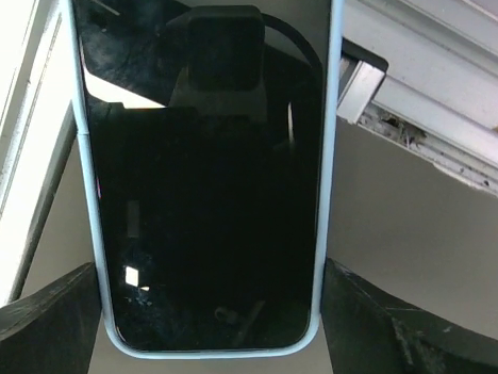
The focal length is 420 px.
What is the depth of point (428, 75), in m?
0.16
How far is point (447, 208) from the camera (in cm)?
14.3
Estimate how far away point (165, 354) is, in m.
0.15
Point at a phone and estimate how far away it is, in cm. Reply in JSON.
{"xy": [205, 174], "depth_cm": 12.4}
